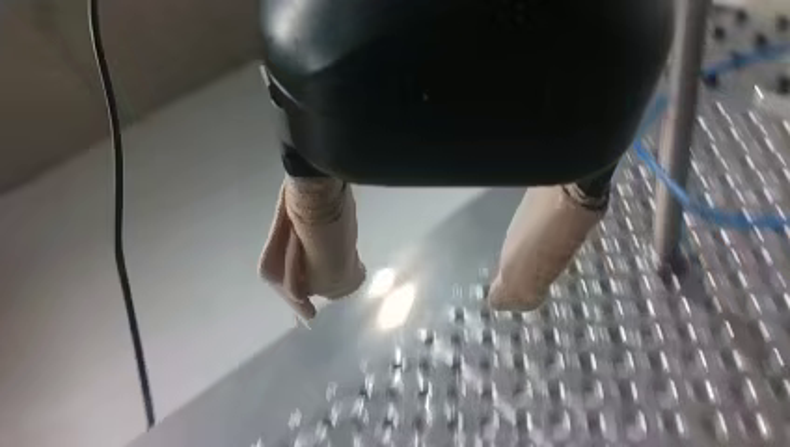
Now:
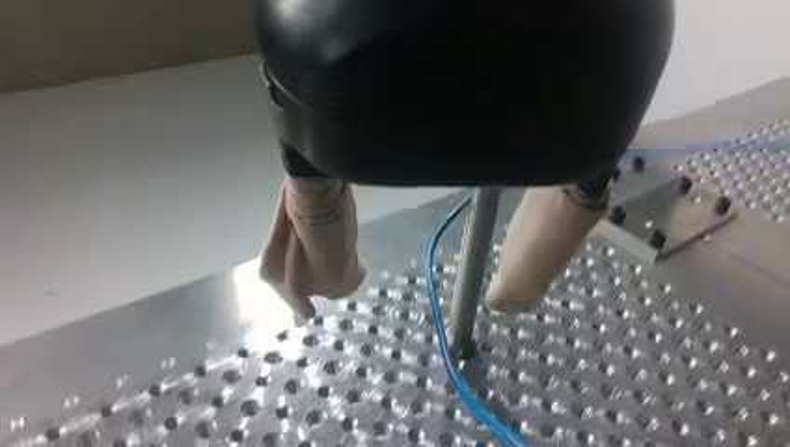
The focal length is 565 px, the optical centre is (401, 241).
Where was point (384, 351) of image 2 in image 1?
[591, 284]
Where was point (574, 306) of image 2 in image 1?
[769, 193]
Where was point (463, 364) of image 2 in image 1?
[677, 280]
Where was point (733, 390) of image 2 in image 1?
out of view
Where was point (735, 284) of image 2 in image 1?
out of view
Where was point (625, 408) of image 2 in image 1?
out of view
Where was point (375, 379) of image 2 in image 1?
[593, 312]
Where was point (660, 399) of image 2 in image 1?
out of view
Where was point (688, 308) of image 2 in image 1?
out of view
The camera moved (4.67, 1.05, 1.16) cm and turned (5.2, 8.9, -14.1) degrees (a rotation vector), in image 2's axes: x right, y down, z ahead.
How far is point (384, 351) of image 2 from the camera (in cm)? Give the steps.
In image 1: (591, 284)
Lens distortion: small
Without the rotation = (591, 284) rotated by (-5.2, -8.9, 14.1) degrees = (478, 367)
Disparity in x = 478 - 384 = 94 px
Pixels from centre = 478 - 401 = 77 px
Depth = (focal length * move right - pixels from centre * move ahead) / disparity = (565 * 4.67 - 77 * 1.16) / 94 = (2638.55 - 89.32) / 94 = 2549.23 / 94 = 27.1 cm
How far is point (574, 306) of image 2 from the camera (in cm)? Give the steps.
In image 1: (769, 193)
Lens distortion: small
Without the rotation = (769, 193) rotated by (-5.2, -8.9, 14.1) degrees = (651, 319)
Disparity in x = 651 - 574 = 77 px
Pixels from centre = 651 - 401 = 250 px
Depth = (focal length * move right - pixels from centre * move ahead) / disparity = (565 * 4.67 - 250 * 1.16) / 77 = (2638.55 - 290) / 77 = 2348.55 / 77 = 30.5 cm
